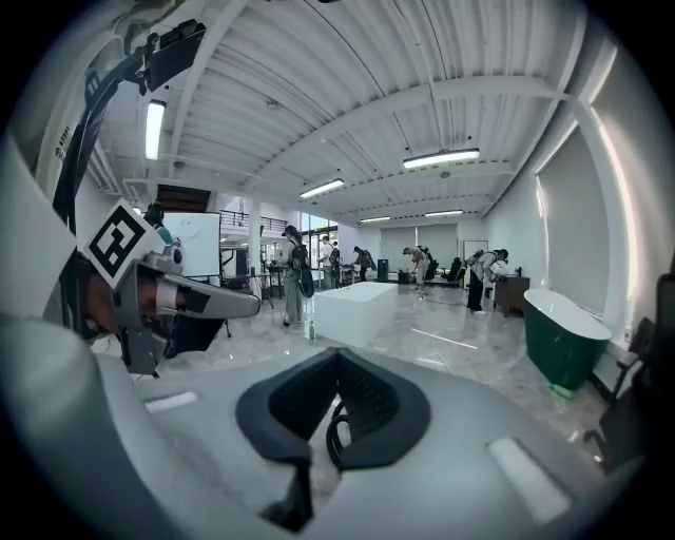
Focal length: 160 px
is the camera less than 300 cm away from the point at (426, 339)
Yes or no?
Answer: yes
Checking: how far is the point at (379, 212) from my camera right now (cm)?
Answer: 503.5 cm
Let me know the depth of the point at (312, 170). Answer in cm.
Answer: 297.4 cm
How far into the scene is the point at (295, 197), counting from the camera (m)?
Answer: 4.324 m
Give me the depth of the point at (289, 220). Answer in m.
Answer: 5.288 m
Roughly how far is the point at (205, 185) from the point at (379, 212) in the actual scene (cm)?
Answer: 484.7 cm
